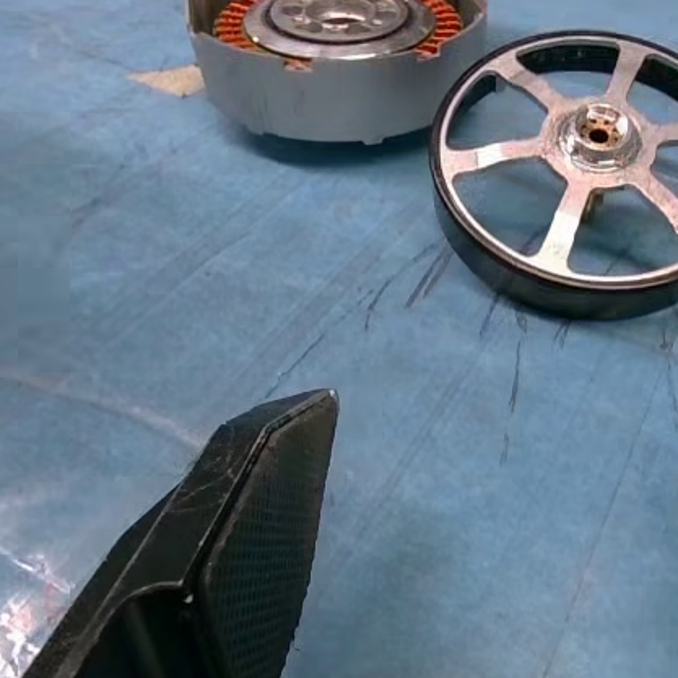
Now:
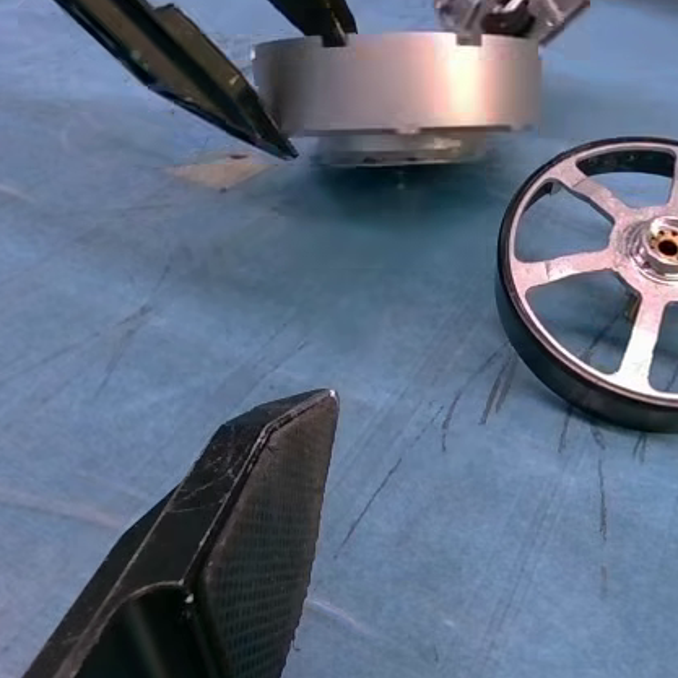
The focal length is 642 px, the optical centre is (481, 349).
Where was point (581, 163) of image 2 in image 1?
[522, 57]
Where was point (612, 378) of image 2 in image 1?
[532, 259]
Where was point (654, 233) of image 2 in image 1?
[586, 121]
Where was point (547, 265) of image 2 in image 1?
[476, 153]
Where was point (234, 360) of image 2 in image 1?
[176, 246]
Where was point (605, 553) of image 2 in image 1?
[510, 422]
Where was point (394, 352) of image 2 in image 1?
[331, 241]
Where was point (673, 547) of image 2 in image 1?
[579, 419]
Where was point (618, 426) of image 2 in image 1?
[544, 313]
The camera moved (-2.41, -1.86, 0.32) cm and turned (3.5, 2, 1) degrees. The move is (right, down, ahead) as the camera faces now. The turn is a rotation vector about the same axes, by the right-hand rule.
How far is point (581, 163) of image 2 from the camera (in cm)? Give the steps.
Same point in image 1: (522, 57)
Lens distortion: small
Corrected for the turn = (522, 57) rotated by (-3.5, -2, -1) degrees = (494, 103)
Shift in x = 494 − 581 = -87 px
Pixels from centre = 494 − 481 = 13 px
Depth = (focal length × move right − pixels from centre × move ahead) ÷ shift = (642 × (-2.41) − 13 × 0.32) ÷ (-87) = (-1547.22 − 4.16) ÷ (-87) = -1551.38 ÷ (-87) = 17.8 cm
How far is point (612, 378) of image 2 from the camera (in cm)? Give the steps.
Same point in image 1: (532, 259)
Lens distortion: small
Corrected for the turn = (532, 259) rotated by (-3.5, -2, -1) degrees = (508, 298)
Shift in x = 508 − 612 = -104 px
Pixels from centre = 508 − 481 = 27 px
Depth = (focal length × move right − pixels from centre × move ahead) ÷ shift = (642 × (-2.41) − 27 × 0.32) ÷ (-104) = (-1547.22 − 8.64) ÷ (-104) = -1555.86 ÷ (-104) = 15.0 cm
